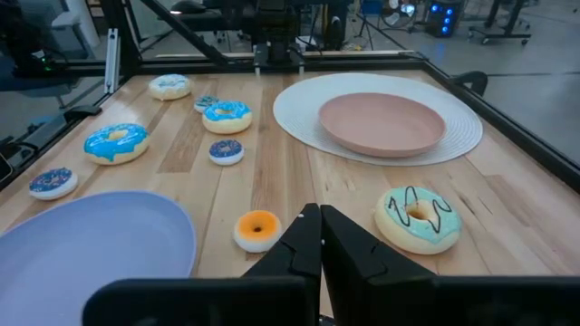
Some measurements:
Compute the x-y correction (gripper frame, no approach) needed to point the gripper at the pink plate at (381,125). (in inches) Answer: right by 5.4in, then down by 2.1in
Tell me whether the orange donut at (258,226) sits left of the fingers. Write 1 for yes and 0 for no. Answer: 1
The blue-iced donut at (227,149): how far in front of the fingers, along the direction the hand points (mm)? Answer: roughly 300mm
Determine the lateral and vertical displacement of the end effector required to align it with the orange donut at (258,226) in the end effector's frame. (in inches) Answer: left by 1.7in, then down by 4.3in
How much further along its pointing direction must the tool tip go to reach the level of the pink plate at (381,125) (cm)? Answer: roughly 37.9cm
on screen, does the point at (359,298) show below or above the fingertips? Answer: below
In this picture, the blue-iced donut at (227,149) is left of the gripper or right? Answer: left
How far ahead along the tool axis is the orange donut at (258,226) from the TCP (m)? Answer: roughly 0.165m
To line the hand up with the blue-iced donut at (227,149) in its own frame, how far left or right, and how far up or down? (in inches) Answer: left by 4.0in, then down by 2.8in
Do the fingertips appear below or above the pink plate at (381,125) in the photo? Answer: below
